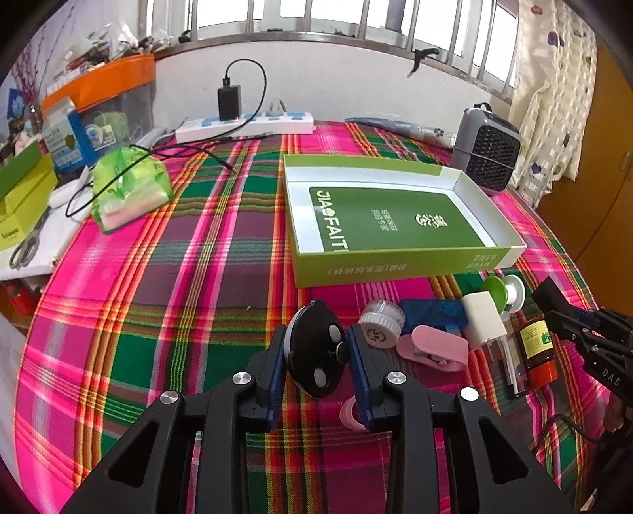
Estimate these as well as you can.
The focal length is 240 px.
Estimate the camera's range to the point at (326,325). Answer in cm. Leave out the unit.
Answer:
11.3
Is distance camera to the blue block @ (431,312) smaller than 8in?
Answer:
yep
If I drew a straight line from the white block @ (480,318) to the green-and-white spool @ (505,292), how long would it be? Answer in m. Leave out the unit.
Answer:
0.033
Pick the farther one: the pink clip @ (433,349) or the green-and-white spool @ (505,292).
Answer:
green-and-white spool
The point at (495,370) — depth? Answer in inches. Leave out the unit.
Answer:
5.3
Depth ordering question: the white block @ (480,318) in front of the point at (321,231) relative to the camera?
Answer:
yep
